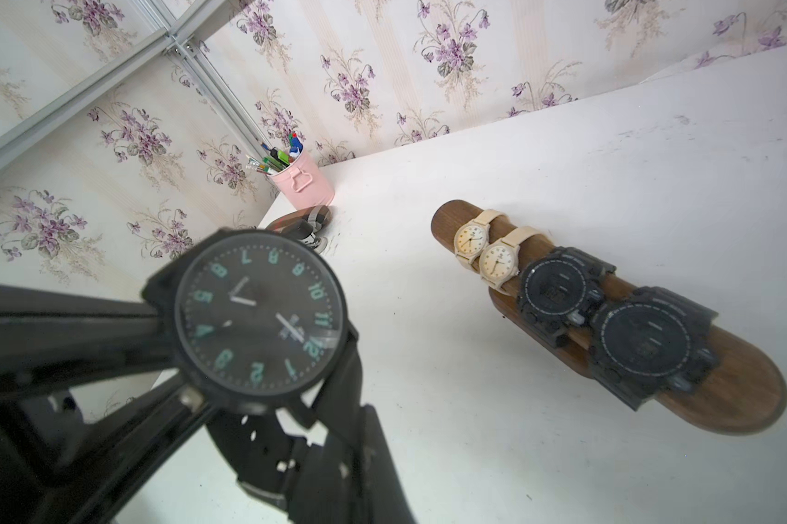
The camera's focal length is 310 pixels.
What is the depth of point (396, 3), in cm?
50.8
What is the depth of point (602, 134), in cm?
40.6
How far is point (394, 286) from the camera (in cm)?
42.6
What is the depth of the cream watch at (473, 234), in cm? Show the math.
True size ≈ 5.6 cm
Opposite edges: (457, 260), (490, 209)
Size in pixels = √((490 − 457)² + (260 − 209)²) = 61 px
Depth = focal length × true size ÷ size in pixels = 310 × 5.6 ÷ 61 = 28.5 cm
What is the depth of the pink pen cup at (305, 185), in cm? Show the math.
True size ≈ 8.4 cm
Opposite edges: (287, 199), (322, 173)
Size in pixels = √((322 − 287)² + (199 − 173)²) = 44 px
Depth = focal length × true size ÷ size in pixels = 310 × 8.4 ÷ 44 = 59.2 cm
